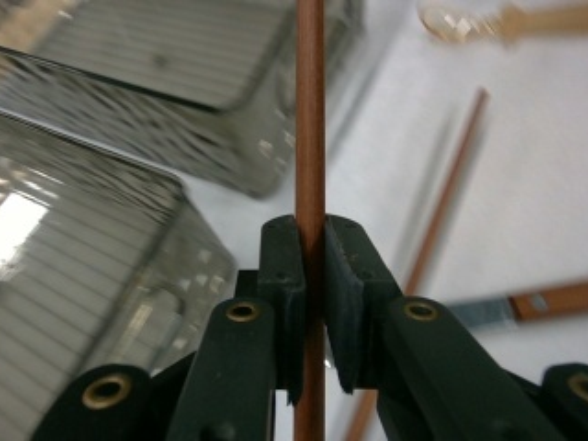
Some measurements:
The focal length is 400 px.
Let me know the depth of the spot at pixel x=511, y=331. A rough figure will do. approx. 7 inches
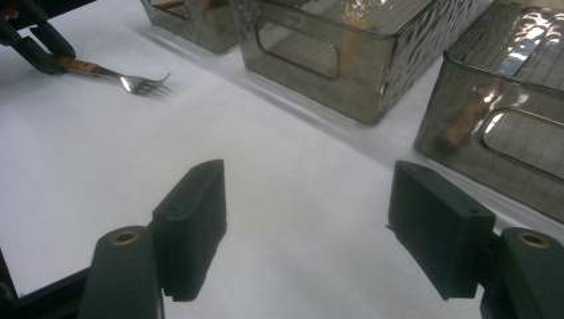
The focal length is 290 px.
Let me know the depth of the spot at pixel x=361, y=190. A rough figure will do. approx. 8 inches
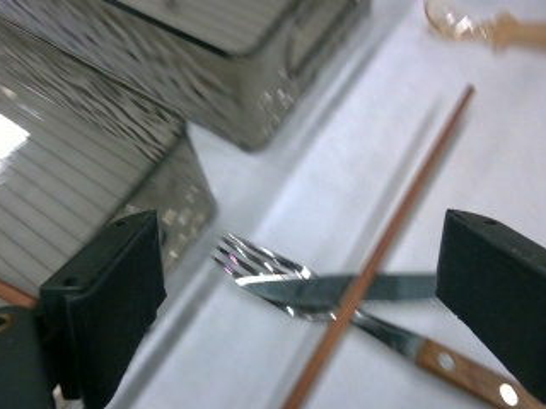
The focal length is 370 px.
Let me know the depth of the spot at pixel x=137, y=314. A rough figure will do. approx. 3 inches
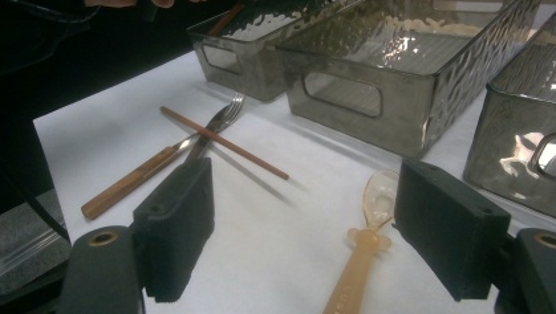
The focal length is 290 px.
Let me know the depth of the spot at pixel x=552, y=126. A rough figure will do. approx. 6 inches
